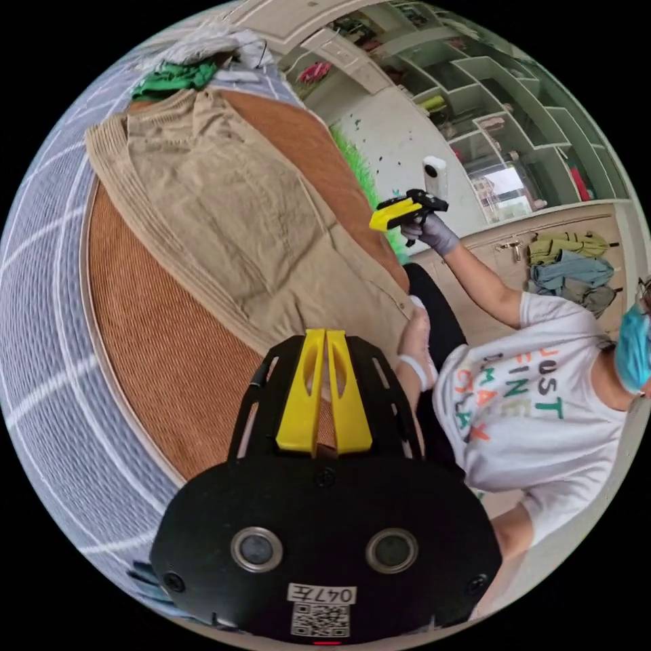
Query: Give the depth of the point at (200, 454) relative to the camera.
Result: The point at (200, 454) has a depth from the camera of 225 millimeters.
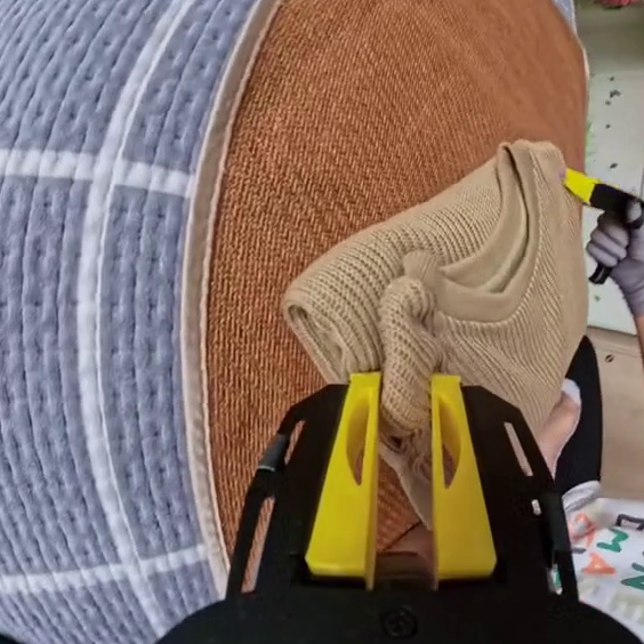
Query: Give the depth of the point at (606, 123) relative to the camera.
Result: The point at (606, 123) has a depth from the camera of 1443 millimeters.
